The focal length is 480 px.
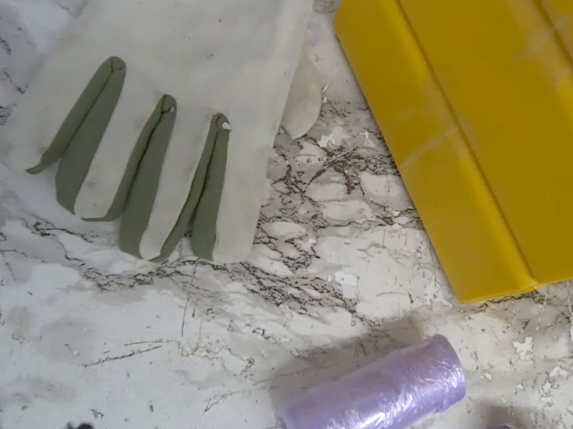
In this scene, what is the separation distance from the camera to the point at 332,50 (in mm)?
338

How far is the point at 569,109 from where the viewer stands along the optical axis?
7.17 inches

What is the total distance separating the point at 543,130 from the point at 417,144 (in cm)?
9.3

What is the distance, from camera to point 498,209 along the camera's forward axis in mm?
242

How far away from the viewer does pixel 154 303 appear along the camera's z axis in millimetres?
274

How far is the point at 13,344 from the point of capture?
25.7 cm

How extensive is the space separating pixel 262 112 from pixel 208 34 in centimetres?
6.3

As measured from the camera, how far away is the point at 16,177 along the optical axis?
275 millimetres

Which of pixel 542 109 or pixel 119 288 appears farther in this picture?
pixel 119 288

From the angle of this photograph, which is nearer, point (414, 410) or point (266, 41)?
point (414, 410)

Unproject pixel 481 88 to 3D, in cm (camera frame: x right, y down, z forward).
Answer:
(9.4, -5.7, 22.3)

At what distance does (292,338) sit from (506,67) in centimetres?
17.7

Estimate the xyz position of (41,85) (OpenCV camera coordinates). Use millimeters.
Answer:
(-142, -71, 284)

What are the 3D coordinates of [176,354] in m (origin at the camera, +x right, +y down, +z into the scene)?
(-0.058, 0.070, 0.270)

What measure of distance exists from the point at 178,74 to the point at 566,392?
313mm

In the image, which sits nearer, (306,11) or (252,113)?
(252,113)

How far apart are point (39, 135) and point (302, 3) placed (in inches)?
7.34

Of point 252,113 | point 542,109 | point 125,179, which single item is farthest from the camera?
point 252,113

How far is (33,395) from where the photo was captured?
253 mm

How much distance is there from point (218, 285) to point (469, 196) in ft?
0.484

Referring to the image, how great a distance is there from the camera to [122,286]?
0.895 ft

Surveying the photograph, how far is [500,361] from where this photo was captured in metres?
0.307

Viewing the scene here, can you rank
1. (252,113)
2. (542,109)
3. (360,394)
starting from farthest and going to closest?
1. (252,113)
2. (360,394)
3. (542,109)
